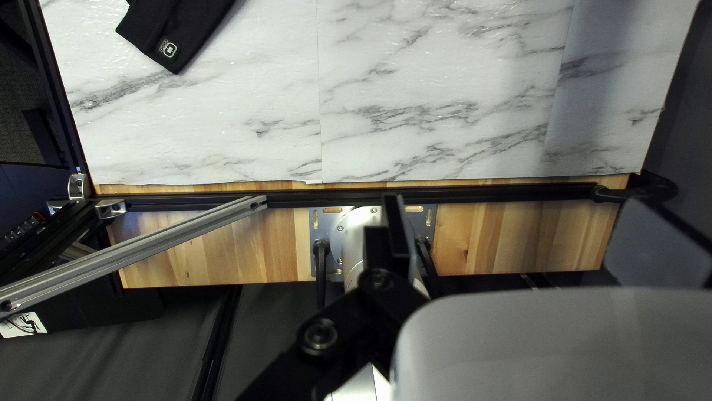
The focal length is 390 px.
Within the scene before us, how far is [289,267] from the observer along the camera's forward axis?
605 millimetres

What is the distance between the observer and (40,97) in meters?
1.191

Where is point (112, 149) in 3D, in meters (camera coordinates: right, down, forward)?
(-0.299, -0.069, 0.504)

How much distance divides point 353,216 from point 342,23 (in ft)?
0.823

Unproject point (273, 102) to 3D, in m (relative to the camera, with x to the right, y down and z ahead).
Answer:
(-0.089, -0.126, 0.491)

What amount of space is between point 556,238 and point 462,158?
217 mm

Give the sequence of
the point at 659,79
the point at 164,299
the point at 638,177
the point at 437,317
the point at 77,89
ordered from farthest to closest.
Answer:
the point at 164,299
the point at 638,177
the point at 659,79
the point at 77,89
the point at 437,317

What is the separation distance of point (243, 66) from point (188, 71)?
66 millimetres

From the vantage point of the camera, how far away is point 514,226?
597mm

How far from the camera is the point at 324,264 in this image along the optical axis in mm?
577

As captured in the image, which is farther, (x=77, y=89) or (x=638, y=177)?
(x=638, y=177)

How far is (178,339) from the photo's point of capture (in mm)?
933

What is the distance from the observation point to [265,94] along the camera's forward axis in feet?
1.596

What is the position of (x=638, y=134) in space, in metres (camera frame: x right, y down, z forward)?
(0.406, -0.094, 0.539)

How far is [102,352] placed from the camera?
0.897m

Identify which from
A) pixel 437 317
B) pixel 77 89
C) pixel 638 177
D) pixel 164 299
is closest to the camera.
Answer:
pixel 437 317

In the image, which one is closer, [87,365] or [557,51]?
[557,51]

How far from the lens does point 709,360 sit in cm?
6.6

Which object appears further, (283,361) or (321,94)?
(321,94)

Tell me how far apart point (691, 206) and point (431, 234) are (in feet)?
1.165

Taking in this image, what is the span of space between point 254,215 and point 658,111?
0.571 m

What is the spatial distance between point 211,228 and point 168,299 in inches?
18.88

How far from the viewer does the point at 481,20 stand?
465 mm
